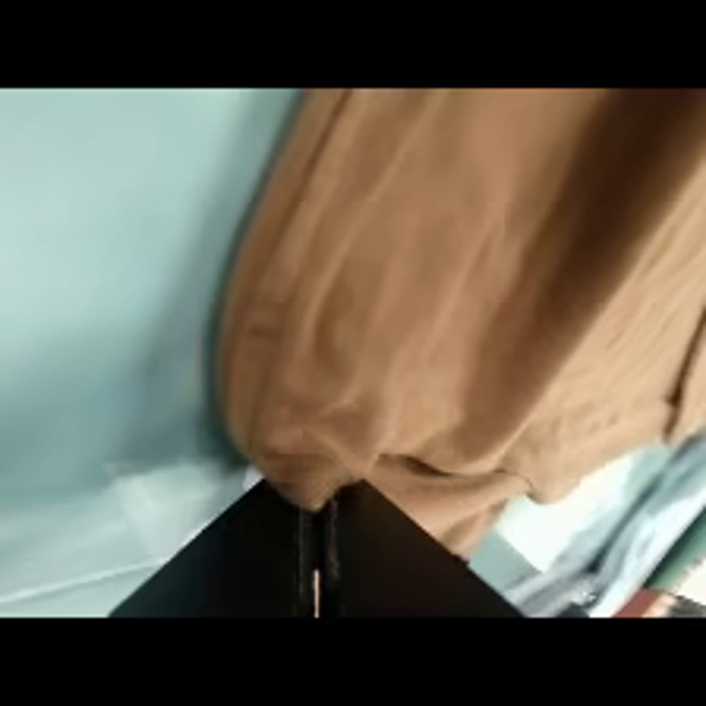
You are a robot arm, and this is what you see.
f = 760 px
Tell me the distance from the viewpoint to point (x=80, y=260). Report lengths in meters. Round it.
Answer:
That's 0.11 m.
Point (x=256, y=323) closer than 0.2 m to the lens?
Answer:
Yes
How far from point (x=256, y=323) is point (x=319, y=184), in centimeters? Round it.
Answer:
Best guess: 3 cm.
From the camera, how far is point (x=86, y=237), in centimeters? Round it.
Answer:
10 cm.
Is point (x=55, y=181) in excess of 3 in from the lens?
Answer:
Yes
